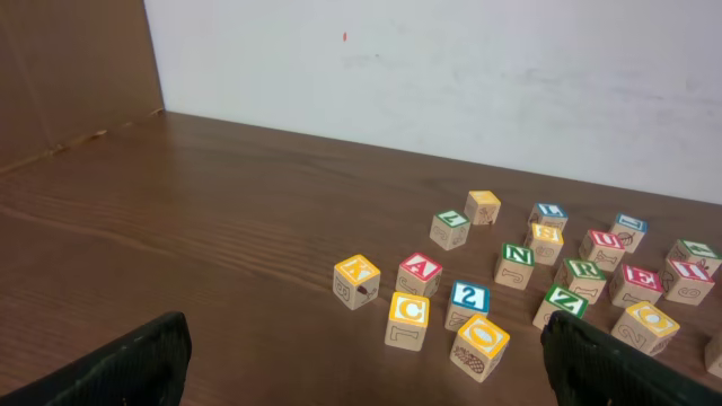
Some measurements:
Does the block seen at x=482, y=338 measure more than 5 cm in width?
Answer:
No
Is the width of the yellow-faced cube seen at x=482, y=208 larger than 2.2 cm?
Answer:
Yes
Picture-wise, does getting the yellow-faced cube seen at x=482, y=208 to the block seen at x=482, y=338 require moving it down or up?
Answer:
Down
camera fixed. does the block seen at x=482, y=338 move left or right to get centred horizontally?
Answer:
Left
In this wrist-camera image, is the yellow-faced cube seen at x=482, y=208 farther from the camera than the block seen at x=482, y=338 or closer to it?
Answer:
Farther
